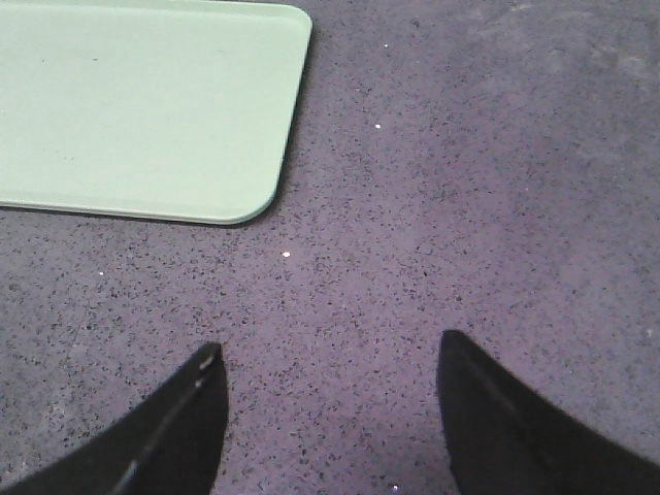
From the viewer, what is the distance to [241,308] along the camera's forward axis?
324 mm

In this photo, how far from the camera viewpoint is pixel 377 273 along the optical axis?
13.28 inches

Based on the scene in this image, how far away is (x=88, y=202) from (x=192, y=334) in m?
0.135

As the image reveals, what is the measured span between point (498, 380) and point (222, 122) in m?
0.370

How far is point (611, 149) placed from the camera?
399mm

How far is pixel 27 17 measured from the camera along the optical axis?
0.507m

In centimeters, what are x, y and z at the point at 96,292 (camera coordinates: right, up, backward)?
(-15.0, -3.7, -33.3)

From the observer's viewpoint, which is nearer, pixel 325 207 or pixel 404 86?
pixel 325 207

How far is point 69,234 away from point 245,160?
0.136 m

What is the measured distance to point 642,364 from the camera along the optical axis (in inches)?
11.78

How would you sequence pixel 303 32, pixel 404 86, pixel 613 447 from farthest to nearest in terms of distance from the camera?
1. pixel 303 32
2. pixel 404 86
3. pixel 613 447

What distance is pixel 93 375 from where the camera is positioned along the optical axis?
30.0cm

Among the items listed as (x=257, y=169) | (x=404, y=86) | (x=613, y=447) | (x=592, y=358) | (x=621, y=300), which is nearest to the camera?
(x=613, y=447)

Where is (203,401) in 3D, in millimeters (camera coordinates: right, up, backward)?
(-22, -30, -92)

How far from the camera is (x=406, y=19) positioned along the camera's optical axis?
1.665 ft

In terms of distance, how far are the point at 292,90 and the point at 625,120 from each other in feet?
0.906

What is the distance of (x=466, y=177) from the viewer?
385 millimetres

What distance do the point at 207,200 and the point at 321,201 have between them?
0.083 meters

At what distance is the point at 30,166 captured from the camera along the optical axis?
393 mm

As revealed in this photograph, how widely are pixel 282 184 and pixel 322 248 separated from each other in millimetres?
66

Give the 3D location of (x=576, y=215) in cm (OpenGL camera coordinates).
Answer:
(17.7, 1.5, -36.3)

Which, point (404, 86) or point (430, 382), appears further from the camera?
point (404, 86)

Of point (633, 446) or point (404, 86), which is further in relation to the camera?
point (404, 86)
